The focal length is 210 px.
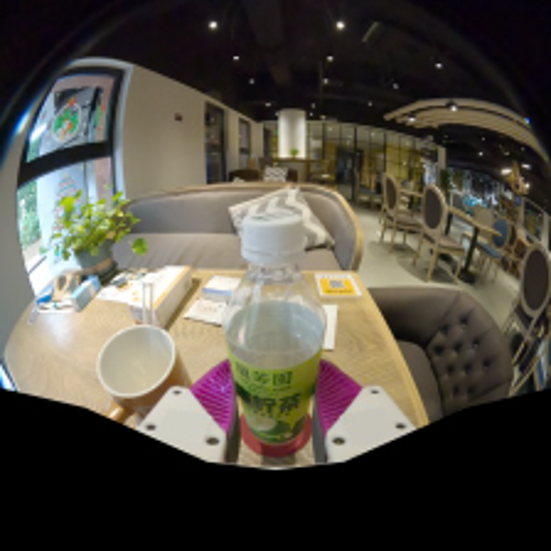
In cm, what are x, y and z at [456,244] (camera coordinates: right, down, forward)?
(191.5, -31.6, 165.6)

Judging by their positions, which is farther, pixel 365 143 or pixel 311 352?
pixel 365 143

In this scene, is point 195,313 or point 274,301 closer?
point 274,301

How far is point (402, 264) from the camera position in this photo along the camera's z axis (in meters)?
2.211

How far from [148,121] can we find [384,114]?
555.3 centimetres

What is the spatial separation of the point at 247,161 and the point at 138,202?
15.037 ft

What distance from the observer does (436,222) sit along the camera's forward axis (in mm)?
1615

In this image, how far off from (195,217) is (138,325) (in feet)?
4.484

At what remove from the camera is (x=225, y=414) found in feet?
0.256

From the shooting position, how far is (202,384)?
10.0 cm

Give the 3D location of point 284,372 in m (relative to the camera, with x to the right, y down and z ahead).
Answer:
(0.003, 0.045, 0.091)

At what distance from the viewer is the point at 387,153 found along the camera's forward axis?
4.826 meters

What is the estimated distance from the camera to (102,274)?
48.0 centimetres

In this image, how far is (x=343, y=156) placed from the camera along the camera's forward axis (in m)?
5.169

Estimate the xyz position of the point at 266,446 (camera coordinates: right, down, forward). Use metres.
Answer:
(-0.011, 0.197, 0.186)

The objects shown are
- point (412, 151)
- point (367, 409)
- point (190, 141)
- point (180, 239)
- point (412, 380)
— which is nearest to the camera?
point (367, 409)

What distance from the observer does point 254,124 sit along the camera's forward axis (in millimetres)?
4937

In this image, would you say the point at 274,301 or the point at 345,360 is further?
the point at 345,360

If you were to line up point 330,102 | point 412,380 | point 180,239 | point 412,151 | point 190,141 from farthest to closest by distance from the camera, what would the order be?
1. point 412,151
2. point 330,102
3. point 190,141
4. point 180,239
5. point 412,380

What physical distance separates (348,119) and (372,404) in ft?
20.097

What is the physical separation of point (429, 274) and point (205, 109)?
4.052 m

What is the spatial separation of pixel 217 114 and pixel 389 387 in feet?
15.596

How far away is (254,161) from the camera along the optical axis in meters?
4.933
